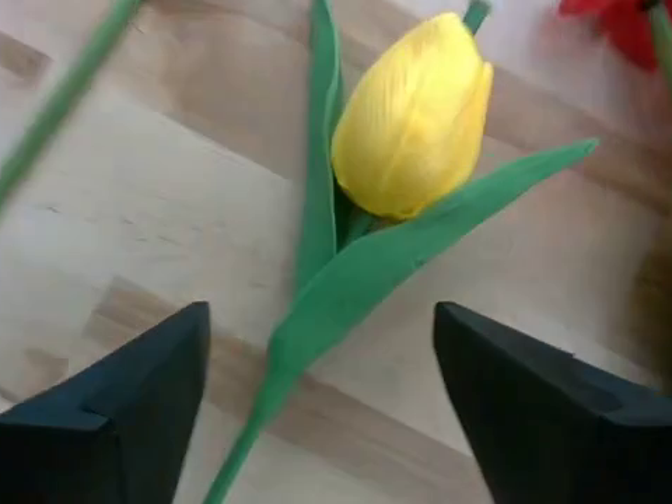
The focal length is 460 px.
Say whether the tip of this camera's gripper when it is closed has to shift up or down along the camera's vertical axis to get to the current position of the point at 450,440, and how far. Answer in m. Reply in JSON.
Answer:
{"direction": "down", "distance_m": 0.035}

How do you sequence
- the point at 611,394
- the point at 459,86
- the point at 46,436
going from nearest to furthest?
the point at 46,436 → the point at 611,394 → the point at 459,86

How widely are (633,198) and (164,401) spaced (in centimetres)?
13.5

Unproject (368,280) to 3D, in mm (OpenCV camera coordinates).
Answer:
(7, 6, 105)

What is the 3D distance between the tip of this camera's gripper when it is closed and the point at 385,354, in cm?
2.5

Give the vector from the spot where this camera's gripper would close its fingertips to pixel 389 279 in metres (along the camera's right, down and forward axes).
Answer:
(0.013, -0.011, -0.004)

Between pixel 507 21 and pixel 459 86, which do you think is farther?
pixel 507 21

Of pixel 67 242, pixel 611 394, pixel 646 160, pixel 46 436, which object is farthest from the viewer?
pixel 646 160

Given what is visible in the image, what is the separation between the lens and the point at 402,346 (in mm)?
128

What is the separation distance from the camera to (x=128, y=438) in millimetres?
61

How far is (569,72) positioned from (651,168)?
0.119ft

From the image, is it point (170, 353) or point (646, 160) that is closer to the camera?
point (170, 353)

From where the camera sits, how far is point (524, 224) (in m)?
0.13

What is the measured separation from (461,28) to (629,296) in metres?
0.09

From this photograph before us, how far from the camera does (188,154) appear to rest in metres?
0.12

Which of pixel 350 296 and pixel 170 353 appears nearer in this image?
pixel 170 353

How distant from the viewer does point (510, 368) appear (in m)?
0.08

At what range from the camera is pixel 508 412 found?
0.08 m

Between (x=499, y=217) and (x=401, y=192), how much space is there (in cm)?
4.6

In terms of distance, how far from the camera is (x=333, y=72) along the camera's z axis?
0.402 feet

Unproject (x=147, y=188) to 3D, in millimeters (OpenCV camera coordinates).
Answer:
(-52, -18, 120)

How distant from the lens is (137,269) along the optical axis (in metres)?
0.12

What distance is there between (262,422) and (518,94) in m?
0.12

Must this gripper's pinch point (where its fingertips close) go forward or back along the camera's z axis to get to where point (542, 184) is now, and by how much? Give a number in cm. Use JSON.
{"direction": "forward", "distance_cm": 2.4}

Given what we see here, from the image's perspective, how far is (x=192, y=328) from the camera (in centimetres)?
8.7

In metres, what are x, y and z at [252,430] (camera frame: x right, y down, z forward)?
(-0.023, 0.048, 0.122)

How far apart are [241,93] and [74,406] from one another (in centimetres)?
9.4
